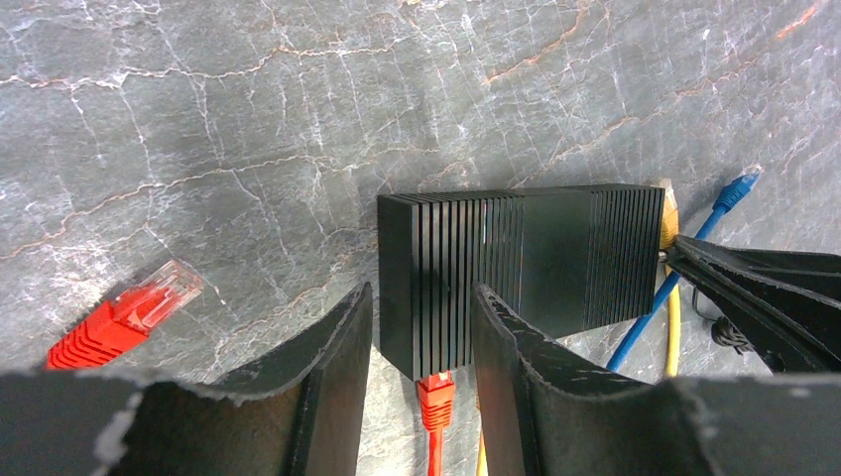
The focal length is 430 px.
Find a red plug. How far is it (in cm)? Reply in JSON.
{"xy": [115, 329], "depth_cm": 11.8}
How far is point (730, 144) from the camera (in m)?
0.28
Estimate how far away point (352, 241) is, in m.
0.17
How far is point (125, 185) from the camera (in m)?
0.13
